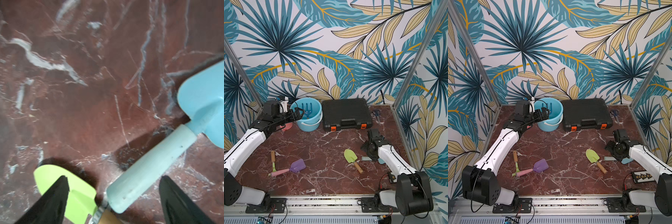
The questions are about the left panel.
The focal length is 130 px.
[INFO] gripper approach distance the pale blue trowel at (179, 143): 0.033 m
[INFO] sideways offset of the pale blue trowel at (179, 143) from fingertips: right by 0.063 m
